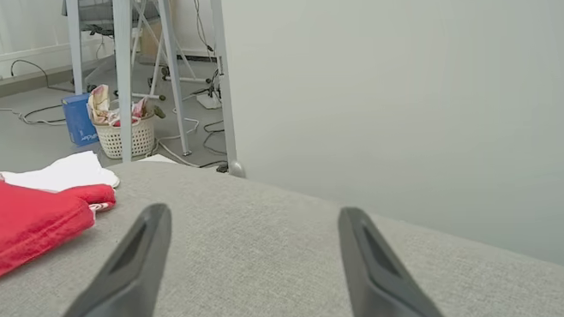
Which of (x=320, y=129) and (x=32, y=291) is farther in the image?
(x=320, y=129)

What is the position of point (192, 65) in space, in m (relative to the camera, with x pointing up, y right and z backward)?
(0.699, -0.677, -3.140)

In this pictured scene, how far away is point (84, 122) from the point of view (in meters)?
1.74

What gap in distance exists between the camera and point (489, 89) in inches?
20.93

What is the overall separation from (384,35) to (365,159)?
18.7 cm

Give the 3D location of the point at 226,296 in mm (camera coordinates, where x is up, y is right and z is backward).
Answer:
(-103, -41, -307)

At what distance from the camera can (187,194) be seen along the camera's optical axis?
477 millimetres

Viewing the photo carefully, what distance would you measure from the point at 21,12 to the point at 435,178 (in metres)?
3.14

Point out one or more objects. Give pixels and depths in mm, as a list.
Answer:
- pale wall [507,43]: 502 mm

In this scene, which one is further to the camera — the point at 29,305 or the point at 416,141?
the point at 416,141

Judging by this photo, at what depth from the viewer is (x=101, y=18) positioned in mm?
2447

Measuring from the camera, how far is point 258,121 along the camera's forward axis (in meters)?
0.79

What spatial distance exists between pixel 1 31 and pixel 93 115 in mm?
1718

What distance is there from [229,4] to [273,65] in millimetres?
133

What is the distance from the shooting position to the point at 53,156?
167.8 cm

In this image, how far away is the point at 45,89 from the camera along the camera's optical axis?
2865mm

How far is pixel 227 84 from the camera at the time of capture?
80.6cm

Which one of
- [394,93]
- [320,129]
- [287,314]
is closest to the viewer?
[287,314]
